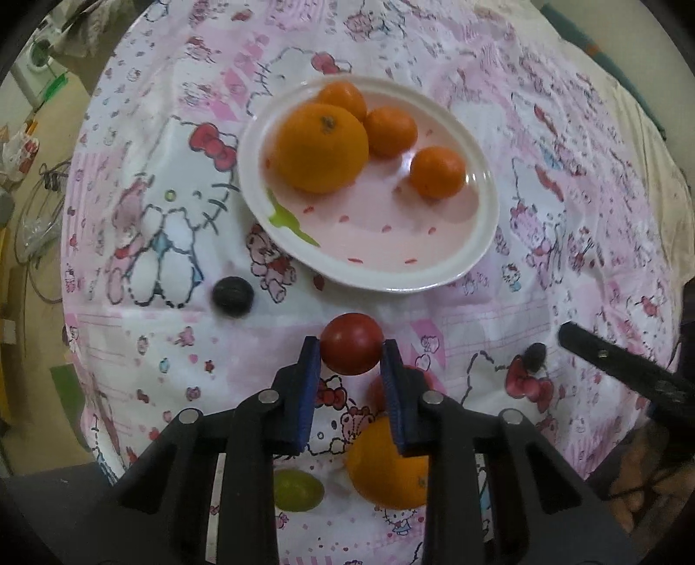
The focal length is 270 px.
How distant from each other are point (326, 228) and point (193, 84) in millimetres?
179

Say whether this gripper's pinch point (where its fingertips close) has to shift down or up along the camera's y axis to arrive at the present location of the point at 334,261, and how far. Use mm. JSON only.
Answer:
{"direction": "up", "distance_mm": 45}

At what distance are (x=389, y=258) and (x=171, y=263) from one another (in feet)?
0.455

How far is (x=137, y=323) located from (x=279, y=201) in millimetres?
119

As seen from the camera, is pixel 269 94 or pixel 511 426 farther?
pixel 269 94

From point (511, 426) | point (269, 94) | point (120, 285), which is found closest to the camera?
point (511, 426)

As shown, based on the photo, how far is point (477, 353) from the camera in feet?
0.572

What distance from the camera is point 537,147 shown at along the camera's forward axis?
244mm

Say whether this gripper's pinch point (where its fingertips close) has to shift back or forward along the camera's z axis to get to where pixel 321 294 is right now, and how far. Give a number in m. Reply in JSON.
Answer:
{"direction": "forward", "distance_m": 0.033}

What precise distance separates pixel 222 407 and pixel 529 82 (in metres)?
0.562

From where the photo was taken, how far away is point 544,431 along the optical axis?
152 millimetres

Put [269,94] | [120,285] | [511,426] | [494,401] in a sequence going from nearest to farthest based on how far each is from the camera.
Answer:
[511,426] → [120,285] → [494,401] → [269,94]

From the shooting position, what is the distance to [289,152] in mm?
145

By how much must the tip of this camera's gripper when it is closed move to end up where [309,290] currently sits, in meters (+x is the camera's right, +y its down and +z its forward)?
(-0.024, -0.028, 0.031)

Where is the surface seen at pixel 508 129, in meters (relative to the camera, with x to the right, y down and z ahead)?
(0.183, -0.172, 0.234)

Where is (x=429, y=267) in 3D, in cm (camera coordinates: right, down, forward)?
(5.2, -0.8, 16.9)

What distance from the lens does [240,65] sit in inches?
7.10

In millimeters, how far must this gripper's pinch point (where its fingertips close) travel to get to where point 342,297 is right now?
43

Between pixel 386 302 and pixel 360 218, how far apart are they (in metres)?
0.061

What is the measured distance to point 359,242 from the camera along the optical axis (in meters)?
0.179

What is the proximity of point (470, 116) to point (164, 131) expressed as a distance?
29.3 centimetres

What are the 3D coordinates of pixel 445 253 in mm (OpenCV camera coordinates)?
(67, -18, 178)

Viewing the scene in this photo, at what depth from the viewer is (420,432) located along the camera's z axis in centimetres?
6.4

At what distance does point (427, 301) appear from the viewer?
17.8cm

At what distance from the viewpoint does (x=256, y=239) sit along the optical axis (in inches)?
6.32

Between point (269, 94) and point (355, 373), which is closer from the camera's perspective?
point (355, 373)

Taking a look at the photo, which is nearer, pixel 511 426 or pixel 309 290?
pixel 511 426
